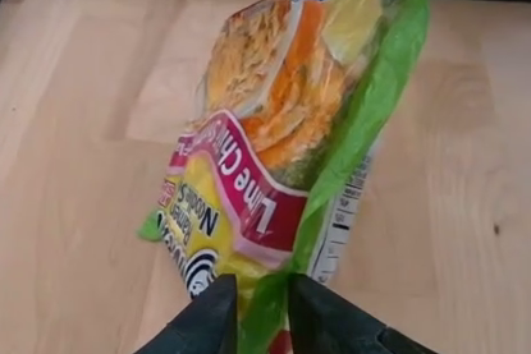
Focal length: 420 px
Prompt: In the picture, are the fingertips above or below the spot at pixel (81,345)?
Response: The fingertips appear above the spot at pixel (81,345) in the picture.

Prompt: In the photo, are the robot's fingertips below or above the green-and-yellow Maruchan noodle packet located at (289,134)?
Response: In the photo, the robot's fingertips are below the green-and-yellow Maruchan noodle packet located at (289,134).

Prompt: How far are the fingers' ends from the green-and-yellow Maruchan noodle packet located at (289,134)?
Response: 43 mm from the fingertips.

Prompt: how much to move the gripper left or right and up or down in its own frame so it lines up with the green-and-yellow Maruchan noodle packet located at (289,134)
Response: You'd move 5 mm right and 42 mm up.

